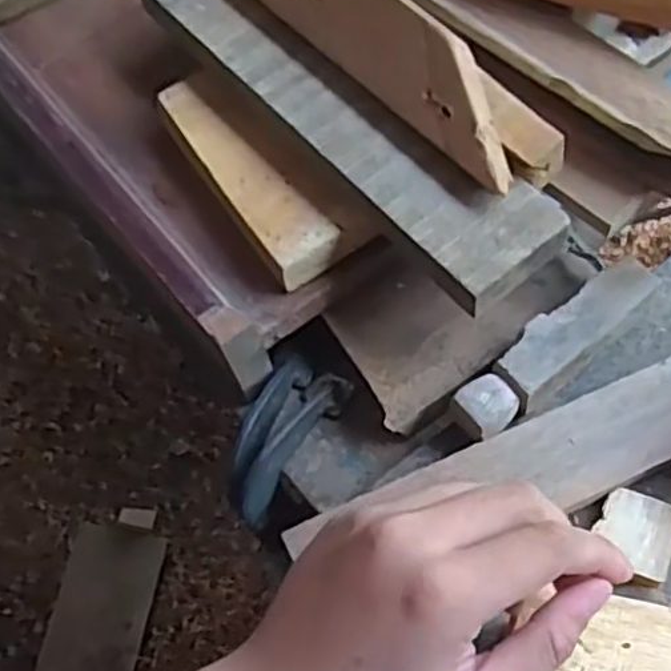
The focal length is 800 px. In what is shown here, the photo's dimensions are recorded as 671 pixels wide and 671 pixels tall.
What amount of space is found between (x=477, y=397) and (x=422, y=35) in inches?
5.86

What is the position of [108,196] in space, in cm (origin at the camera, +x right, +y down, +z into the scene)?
(-9.7, -5.7, 41.3)

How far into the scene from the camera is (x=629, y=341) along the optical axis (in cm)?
39.1

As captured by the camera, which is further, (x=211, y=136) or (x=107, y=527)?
(x=107, y=527)

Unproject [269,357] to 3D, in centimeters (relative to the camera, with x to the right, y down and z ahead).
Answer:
(-2.8, 1.3, 40.2)

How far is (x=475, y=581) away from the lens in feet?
0.76

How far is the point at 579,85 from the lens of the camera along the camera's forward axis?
36.0 cm

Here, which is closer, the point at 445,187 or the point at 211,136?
the point at 445,187

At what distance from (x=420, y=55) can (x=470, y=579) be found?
22.5 centimetres

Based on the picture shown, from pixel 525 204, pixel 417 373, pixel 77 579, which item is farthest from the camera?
pixel 77 579

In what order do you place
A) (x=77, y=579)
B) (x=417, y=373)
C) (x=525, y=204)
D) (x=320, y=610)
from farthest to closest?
(x=77, y=579) → (x=417, y=373) → (x=525, y=204) → (x=320, y=610)

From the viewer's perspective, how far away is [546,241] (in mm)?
343

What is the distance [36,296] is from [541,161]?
88.5 cm

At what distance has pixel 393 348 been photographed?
0.39m

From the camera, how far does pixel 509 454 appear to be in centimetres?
35.5

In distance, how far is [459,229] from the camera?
1.139 feet

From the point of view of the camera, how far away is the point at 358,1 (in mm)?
376

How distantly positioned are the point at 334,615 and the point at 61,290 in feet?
2.97

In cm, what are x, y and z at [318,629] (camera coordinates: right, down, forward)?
(-0.6, 9.5, 25.3)

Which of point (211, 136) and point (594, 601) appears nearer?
point (594, 601)

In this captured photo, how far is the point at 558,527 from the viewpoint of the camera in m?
0.25

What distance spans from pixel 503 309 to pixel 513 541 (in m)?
0.17

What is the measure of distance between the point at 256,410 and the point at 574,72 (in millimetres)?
206
